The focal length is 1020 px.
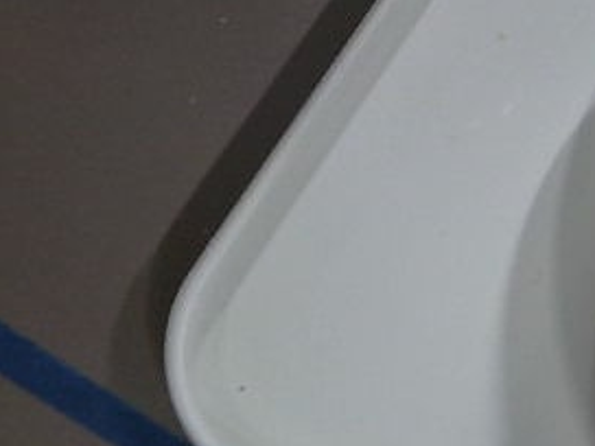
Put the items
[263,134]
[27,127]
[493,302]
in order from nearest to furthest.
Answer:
[27,127] < [263,134] < [493,302]

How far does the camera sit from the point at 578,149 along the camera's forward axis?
0.288m

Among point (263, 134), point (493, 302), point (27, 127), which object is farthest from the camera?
point (493, 302)

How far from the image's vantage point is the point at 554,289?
0.287 metres

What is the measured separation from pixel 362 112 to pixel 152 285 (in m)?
0.069

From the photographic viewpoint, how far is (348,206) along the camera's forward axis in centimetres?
26.1

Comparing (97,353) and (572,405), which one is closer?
(97,353)

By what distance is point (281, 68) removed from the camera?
10.03 inches

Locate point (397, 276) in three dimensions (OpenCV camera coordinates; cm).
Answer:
(2.6, 1.4, 26.8)

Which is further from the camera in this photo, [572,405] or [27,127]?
[572,405]

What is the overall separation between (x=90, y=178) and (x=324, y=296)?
6.6cm

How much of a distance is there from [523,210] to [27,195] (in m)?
0.133

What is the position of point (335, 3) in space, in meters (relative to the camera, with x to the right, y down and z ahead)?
(0.010, -0.057, 0.260)

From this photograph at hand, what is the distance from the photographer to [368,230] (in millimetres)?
264

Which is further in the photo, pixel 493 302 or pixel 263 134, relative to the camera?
pixel 493 302

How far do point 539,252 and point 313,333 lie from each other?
7.1 cm

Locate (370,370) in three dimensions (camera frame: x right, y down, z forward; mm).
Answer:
(19, 38, 266)

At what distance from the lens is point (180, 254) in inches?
9.76

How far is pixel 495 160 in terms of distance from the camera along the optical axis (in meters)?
0.277

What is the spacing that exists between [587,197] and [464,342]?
5.6 cm

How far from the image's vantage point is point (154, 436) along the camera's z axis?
248 mm

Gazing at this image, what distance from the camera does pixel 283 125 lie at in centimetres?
25.6
